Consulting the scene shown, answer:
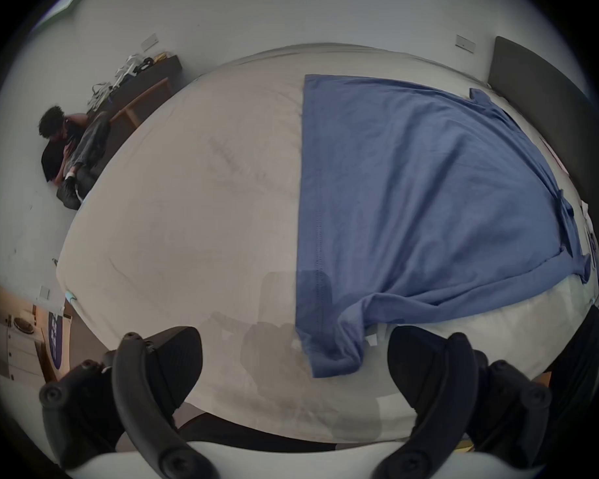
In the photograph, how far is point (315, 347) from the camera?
0.109 m

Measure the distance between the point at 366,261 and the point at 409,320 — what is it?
55 millimetres

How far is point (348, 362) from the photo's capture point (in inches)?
3.95

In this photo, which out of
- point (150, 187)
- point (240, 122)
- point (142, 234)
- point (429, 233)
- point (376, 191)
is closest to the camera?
point (429, 233)

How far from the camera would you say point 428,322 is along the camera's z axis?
10.8cm

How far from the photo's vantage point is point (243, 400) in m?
0.099

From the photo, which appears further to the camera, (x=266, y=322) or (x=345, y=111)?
(x=345, y=111)

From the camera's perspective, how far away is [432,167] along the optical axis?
166 mm

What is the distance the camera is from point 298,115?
241 millimetres

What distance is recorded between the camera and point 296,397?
99 mm

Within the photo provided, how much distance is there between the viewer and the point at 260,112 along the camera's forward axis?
26.6 cm

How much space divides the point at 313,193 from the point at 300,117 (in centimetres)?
15.5

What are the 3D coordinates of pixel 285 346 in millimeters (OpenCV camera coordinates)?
(-9, 75, 115)

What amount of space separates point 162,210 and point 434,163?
13.17 inches

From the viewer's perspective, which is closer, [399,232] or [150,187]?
[399,232]

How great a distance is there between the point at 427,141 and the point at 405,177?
99 millimetres

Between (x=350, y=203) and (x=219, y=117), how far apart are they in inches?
12.37

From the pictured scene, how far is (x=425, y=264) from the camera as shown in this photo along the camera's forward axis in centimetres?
12.5

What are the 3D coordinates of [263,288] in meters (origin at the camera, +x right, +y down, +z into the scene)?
(-0.027, 0.037, 0.135)

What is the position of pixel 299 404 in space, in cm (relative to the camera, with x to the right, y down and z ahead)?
(0.1, 11.5, 9.6)

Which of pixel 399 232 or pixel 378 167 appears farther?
pixel 378 167

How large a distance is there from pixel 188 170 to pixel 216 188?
0.077 metres

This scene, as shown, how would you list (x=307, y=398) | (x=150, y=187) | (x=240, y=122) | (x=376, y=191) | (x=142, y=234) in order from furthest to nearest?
1. (x=240, y=122)
2. (x=150, y=187)
3. (x=142, y=234)
4. (x=376, y=191)
5. (x=307, y=398)
